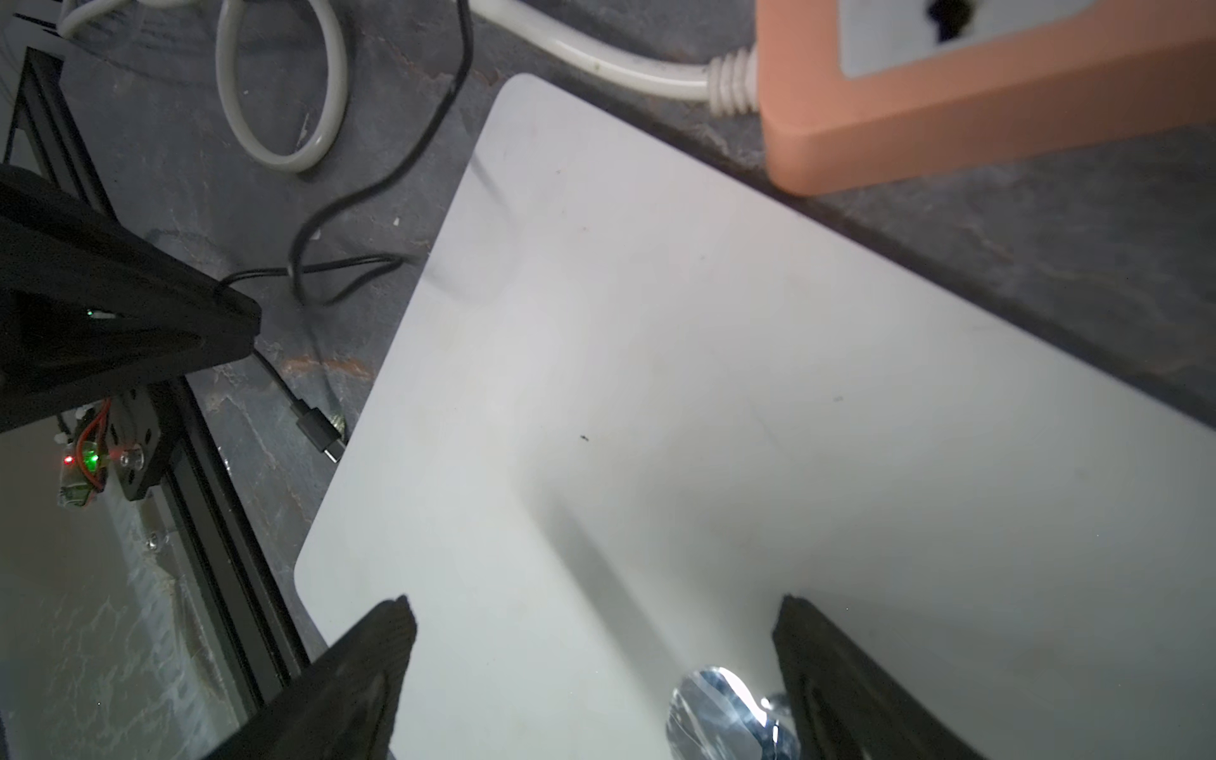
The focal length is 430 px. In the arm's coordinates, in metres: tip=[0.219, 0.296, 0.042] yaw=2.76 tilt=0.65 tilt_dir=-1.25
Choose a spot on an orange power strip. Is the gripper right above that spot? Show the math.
Orange power strip: at (923, 125)
Going straight down, the gripper lands at: (632, 583)
Gap right in the picture: about 0.061 m
Gap up in the picture: about 0.095 m
Picture right, in the arm's axes = (cos(yaw), sin(yaw)) = (cos(2.76), sin(2.76)) = (-0.928, 0.372)
Picture up, in the arm's axes = (-sin(yaw), cos(yaw)) = (-0.372, -0.928)
Move = gap right * picture right + gap up * picture up = 0.061 * (-0.928, 0.372) + 0.095 * (-0.372, -0.928) = (-0.092, -0.065) m
Target = tip + move = (0.219, 0.296) + (-0.092, -0.065) = (0.127, 0.231) m
Length of the move = sqrt((-0.092)^2 + (-0.065)^2) = 0.113 m
Lined up (within 0.02 m)? 0.113 >= 0.02, so no
